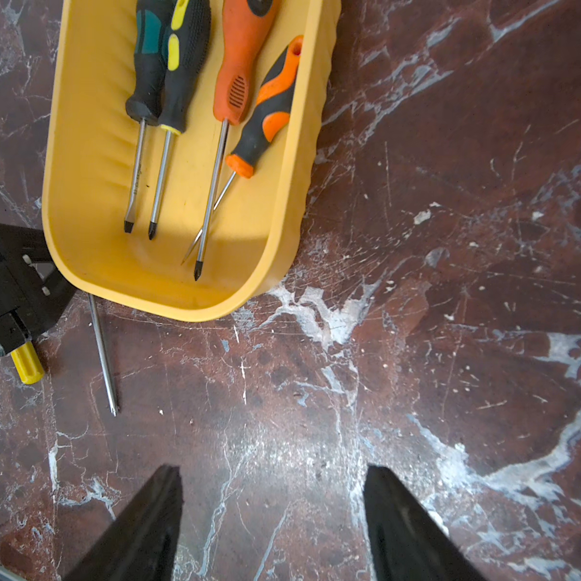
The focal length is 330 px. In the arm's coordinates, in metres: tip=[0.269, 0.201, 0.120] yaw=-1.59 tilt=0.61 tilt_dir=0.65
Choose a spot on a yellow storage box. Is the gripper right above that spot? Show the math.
Yellow storage box: at (88, 151)
Where the gripper would land: (346, 382)
Gap right in the image ≈ -0.164 m
Gap up in the image ≈ 0.138 m
Image right, in the arm's axes = (cos(yaw), sin(yaw)) = (cos(-1.59), sin(-1.59)) = (-0.019, -1.000)
Image up, in the arm's axes = (-sin(yaw), cos(yaw)) = (1.000, -0.019)
Move = gap right · image right + gap up · image up = -0.164 · (-0.019, -1.000) + 0.138 · (1.000, -0.019) = (0.141, 0.161) m
New position = tip + move = (0.269, 0.201) + (0.141, 0.161) = (0.410, 0.362) m
Distance to move = √(0.141² + 0.161²) = 0.214 m
Lined up (within 0.02 m)? 0.214 ≥ 0.02, so no
